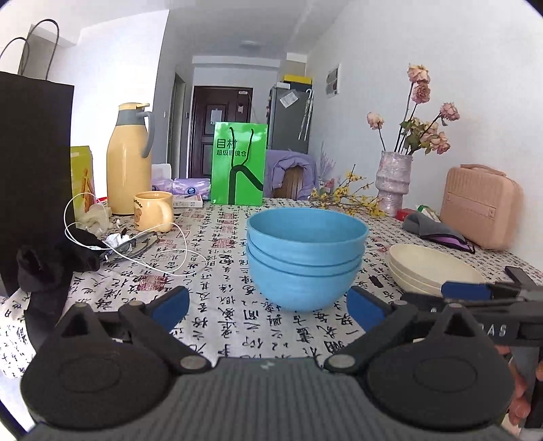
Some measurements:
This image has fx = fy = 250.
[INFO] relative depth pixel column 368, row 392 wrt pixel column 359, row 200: -0.78 meters.
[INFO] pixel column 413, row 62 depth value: 1.03 meters.
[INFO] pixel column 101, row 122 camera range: 2.36 meters.
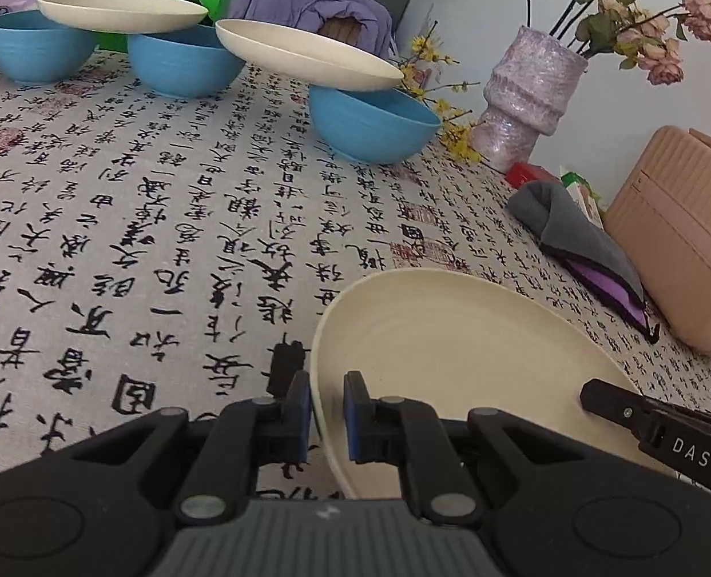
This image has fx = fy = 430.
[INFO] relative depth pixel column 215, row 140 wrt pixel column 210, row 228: 0.10 meters.
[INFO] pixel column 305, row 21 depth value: 1.01 meters.
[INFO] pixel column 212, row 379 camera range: 0.18 meters.
